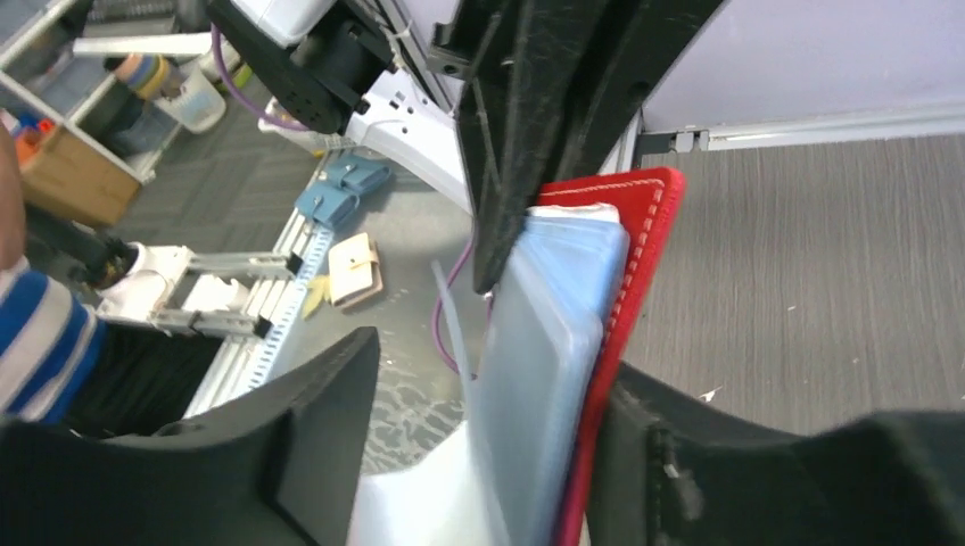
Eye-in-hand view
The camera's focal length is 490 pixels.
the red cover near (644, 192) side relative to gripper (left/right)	Right.
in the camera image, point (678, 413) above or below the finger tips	Below.
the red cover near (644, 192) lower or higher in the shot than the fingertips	Higher.
